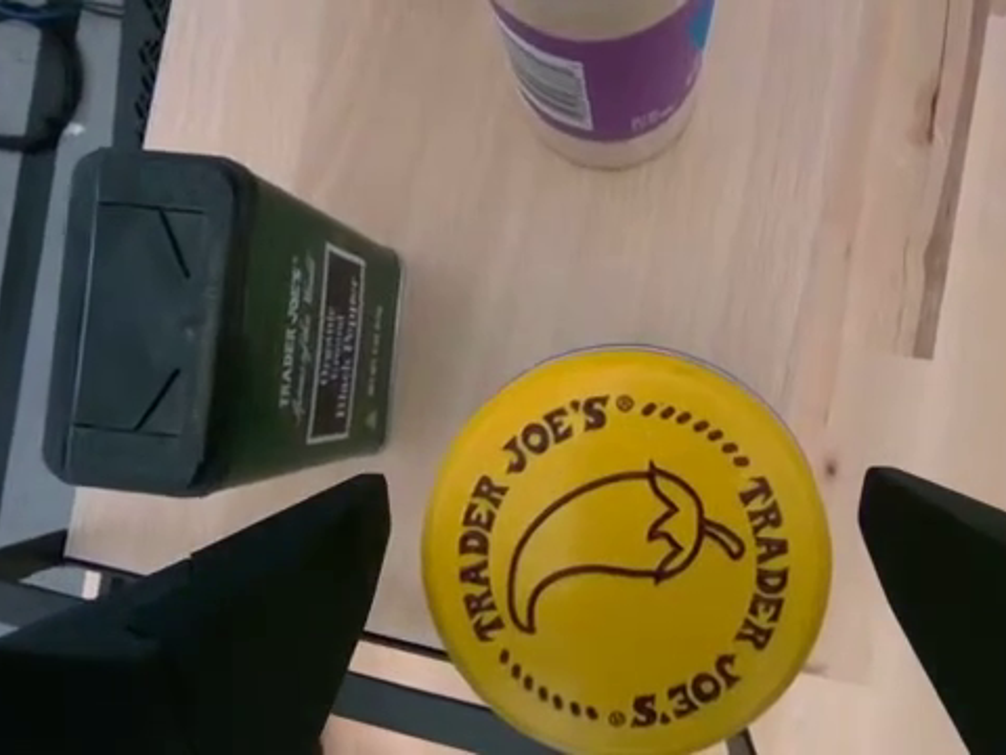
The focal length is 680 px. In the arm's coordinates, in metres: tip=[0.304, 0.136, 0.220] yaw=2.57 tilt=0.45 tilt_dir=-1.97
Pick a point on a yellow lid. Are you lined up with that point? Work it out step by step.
Yellow lid: pixel (625, 533)
Going straight down, the gripper lands at: (636, 502)
Error right in the image ≈ -0.001 m
Error up in the image ≈ -0.001 m
Image right, in the arm's axes = (cos(yaw), sin(yaw)) = (cos(2.57), sin(2.57)) = (-0.841, 0.541)
Image up, in the arm's axes = (-sin(yaw), cos(yaw)) = (-0.541, -0.841)
Move = error right · image right + error up · image up = -0.001 · (-0.841, 0.541) + (-0.001) · (-0.541, -0.841) = (0.001, 0.000) m
Goal = tip + move = (0.304, 0.136) + (0.001, 0.000) = (0.305, 0.136) m
Distance to move = √(0.001² + 0.000²) = 0.001 m
Lined up (within 0.02 m)? 0.001 < 0.02, so yes
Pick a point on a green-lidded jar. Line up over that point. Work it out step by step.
Green-lidded jar: pixel (229, 296)
Going straight down, the gripper lands at: (636, 502)
Error right in the image ≈ -0.067 m
Error up in the image ≈ 0.034 m
Image right, in the arm's axes = (cos(yaw), sin(yaw)) = (cos(2.57), sin(2.57)) = (-0.841, 0.541)
Image up, in the arm's axes = (-sin(yaw), cos(yaw)) = (-0.541, -0.841)
Move = error right · image right + error up · image up = -0.067 · (-0.841, 0.541) + 0.034 · (-0.541, -0.841) = (0.038, -0.065) m
Goal = tip + move = (0.304, 0.136) + (0.038, -0.065) = (0.342, 0.071) m
Distance to move = √(0.038² + (-0.065)²) = 0.075 m
Lined up before moving (within 0.02 m)? 0.075 ≥ 0.02, so no
